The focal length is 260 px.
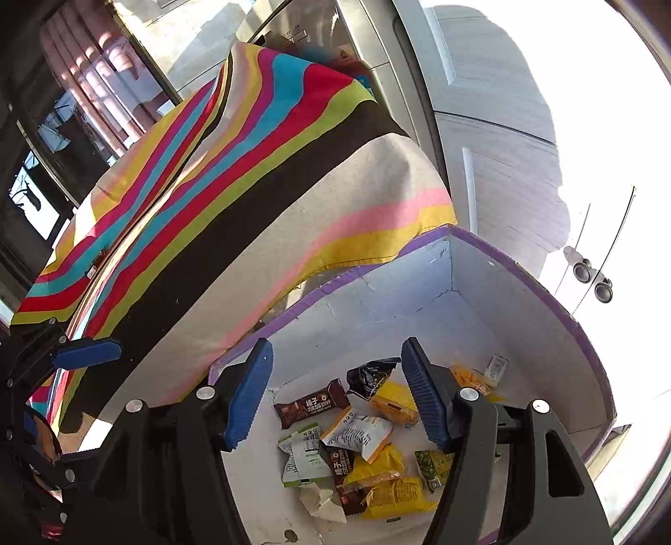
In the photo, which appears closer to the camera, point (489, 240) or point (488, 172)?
point (488, 172)

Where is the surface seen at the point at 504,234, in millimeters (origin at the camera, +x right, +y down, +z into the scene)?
(247, -65, 320)

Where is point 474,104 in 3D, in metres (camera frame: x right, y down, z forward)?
(0.151, -0.191, 0.206)

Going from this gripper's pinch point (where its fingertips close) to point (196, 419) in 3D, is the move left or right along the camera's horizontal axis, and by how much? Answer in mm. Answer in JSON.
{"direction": "left", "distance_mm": 39}

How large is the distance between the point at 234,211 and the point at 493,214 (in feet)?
1.096

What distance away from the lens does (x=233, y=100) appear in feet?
1.130

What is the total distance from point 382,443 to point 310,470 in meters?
0.085

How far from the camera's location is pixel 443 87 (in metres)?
0.220

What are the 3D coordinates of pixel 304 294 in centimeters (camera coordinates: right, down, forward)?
(-3.3, 1.7, 26.2)

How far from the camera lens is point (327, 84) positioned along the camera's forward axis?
21.7 centimetres

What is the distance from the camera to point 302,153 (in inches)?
7.11

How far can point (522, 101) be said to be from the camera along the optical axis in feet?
0.497

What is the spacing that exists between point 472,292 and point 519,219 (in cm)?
12.8

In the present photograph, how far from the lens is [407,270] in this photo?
255 millimetres

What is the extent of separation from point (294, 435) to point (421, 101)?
44.2 cm

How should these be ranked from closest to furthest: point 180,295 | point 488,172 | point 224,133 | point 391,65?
point 180,295 < point 391,65 < point 488,172 < point 224,133

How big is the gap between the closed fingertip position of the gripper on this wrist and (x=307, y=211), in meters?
0.105

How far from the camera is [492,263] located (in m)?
0.196

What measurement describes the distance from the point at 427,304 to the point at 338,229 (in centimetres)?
15.5

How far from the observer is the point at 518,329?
7.80 inches

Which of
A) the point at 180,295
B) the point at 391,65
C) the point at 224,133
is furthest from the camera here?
the point at 224,133

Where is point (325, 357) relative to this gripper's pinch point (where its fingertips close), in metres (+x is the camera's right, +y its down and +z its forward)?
(-0.015, 0.062, 0.181)

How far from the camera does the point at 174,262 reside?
16.9 centimetres

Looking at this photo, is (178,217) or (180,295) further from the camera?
(178,217)

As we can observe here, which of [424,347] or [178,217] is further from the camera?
[424,347]

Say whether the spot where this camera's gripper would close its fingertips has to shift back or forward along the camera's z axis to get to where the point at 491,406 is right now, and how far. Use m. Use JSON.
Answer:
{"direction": "back", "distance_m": 0.066}

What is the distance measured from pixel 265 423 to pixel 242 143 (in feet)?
1.169
